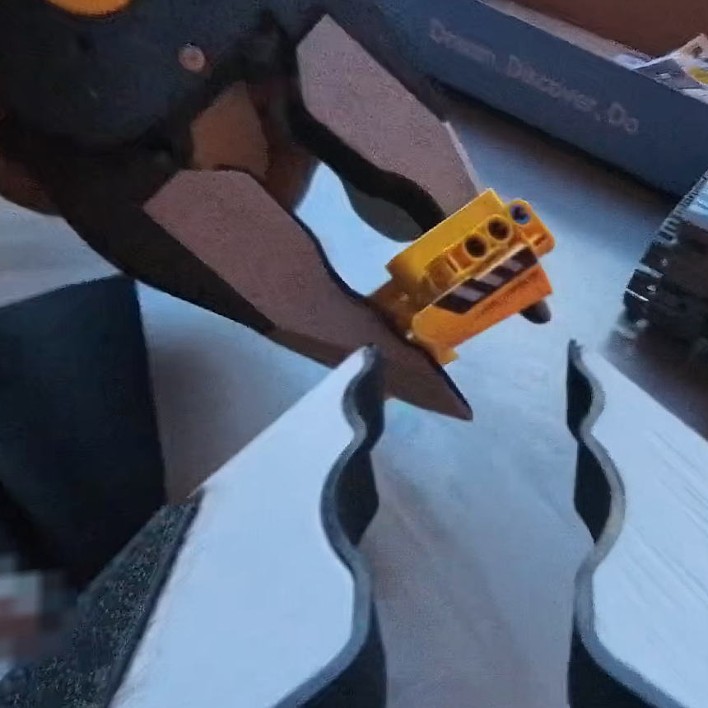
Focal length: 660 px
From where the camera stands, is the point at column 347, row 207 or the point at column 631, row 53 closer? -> the point at column 347, row 207
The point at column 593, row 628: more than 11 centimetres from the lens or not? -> no
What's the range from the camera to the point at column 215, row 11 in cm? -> about 17.9 centimetres
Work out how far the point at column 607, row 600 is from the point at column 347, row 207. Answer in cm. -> about 30.9 centimetres
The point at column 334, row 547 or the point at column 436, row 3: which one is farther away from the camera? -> the point at column 436, row 3
